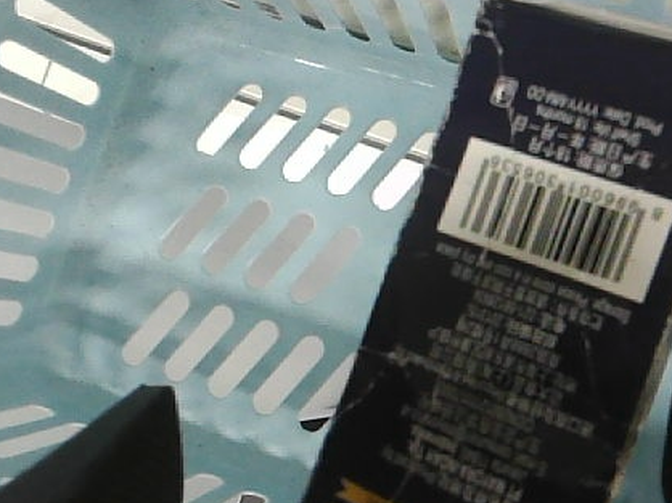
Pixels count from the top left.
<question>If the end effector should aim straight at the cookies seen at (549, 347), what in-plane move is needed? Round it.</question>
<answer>right by 2 cm and up by 2 cm</answer>
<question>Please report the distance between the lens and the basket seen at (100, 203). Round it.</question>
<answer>approx. 31 cm</answer>
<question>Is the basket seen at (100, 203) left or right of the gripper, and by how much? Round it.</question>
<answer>left by 12 cm</answer>
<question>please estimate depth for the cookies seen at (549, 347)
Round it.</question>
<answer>approx. 11 cm</answer>
